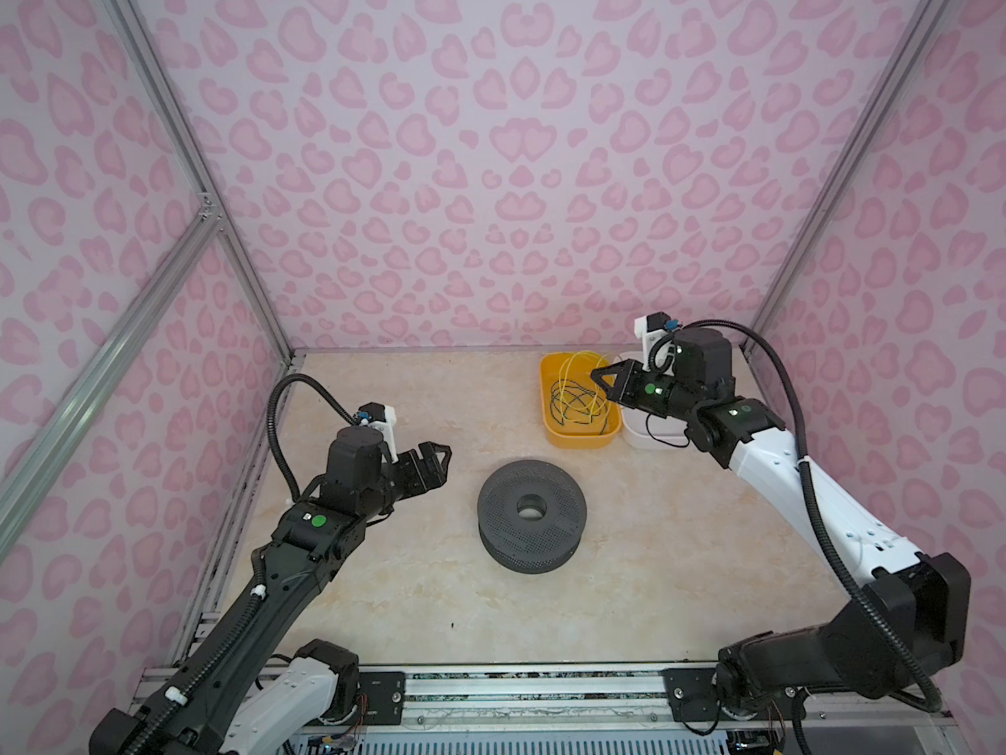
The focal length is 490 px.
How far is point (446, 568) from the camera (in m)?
0.883
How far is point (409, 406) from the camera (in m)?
1.127
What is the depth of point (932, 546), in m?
0.770
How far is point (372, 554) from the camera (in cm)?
89.6
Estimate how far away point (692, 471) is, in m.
1.013
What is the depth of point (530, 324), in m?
1.214
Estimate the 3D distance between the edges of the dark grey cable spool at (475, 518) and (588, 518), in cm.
20.3
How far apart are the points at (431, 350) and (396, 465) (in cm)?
60.6
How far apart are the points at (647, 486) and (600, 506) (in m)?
0.108
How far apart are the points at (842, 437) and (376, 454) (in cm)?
91.7
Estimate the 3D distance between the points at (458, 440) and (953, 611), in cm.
80.2
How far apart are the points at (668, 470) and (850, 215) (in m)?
0.597
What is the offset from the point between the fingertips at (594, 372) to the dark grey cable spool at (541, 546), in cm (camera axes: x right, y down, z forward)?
-8.2, 29.7, 4.0
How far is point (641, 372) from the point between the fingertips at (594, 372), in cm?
10.4
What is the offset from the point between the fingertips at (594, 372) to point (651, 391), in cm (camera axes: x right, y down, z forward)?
5.7, 3.1, -11.4
